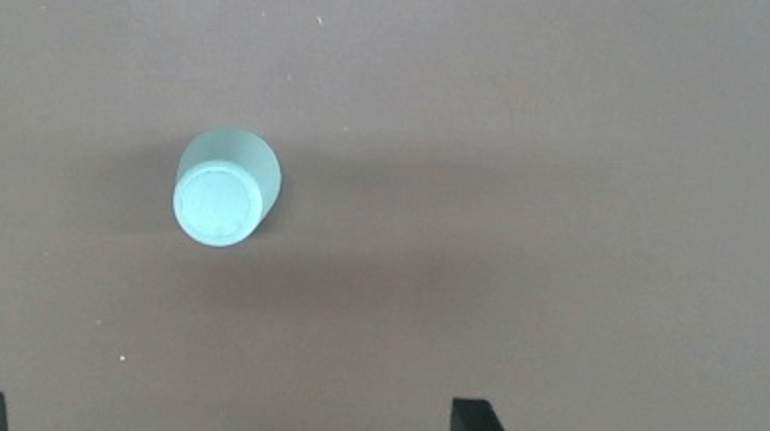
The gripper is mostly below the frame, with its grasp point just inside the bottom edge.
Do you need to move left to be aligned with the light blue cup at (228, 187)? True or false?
true
